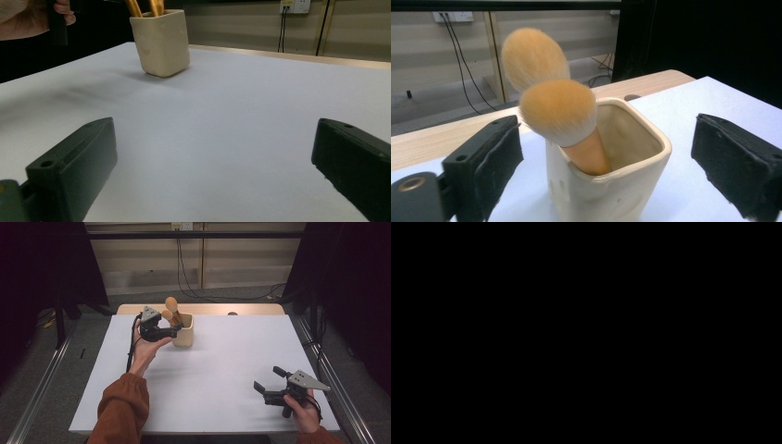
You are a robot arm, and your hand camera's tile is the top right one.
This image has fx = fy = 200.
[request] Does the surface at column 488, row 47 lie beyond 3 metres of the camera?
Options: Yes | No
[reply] No
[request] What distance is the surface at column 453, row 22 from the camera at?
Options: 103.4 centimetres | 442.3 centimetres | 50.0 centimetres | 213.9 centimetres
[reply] 103.4 centimetres
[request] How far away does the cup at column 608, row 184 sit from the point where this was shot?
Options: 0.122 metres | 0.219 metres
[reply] 0.122 metres
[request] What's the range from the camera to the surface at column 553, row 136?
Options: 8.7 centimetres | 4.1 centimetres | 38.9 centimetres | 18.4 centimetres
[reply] 8.7 centimetres
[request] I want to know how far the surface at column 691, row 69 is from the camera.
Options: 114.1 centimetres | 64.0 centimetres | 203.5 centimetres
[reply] 114.1 centimetres
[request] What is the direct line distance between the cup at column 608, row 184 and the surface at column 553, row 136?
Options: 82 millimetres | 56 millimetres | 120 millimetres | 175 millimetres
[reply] 56 millimetres
